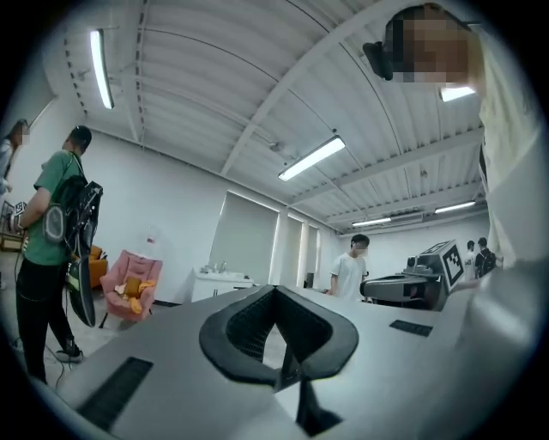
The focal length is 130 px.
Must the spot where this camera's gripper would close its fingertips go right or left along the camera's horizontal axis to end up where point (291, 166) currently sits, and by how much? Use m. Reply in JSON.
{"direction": "right", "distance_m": 0.250}

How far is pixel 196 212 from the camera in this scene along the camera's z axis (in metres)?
2.360

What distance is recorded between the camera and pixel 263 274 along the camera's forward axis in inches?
122.30

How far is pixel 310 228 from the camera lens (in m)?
4.478

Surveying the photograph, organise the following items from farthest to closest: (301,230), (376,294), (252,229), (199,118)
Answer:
(301,230)
(252,229)
(199,118)
(376,294)

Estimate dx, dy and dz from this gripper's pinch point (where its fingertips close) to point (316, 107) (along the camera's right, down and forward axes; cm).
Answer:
(50.1, -142.4, 112.8)

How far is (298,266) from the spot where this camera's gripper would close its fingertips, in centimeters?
404.1

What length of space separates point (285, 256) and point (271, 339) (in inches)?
86.59

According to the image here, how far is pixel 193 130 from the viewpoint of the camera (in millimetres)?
1715

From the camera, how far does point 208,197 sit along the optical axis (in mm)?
2558

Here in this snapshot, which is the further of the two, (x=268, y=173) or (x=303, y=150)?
(x=268, y=173)

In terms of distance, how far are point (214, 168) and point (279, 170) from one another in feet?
4.520

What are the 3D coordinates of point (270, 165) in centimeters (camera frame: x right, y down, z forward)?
(-8.8, -109.8, 245.9)

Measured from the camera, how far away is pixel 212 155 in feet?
7.621

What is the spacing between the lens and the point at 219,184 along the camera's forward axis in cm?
273.9

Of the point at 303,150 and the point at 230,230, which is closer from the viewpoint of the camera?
the point at 303,150

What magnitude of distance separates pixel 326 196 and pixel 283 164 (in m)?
1.517

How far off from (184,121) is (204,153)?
2.559ft

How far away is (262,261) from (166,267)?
2078 millimetres

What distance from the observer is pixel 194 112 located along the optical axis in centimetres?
139.1

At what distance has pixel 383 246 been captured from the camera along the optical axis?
3807 millimetres

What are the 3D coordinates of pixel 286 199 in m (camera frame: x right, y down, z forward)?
(0.329, -0.574, 3.546)

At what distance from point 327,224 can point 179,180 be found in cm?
474.6

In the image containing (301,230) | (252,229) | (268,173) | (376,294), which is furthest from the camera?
(301,230)

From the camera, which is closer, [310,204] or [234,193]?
[234,193]

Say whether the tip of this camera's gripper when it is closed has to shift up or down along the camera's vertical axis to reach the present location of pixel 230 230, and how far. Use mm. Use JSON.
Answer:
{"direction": "down", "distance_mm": 176}

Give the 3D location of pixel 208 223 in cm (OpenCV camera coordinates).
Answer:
(-135.5, 7.0, 247.8)
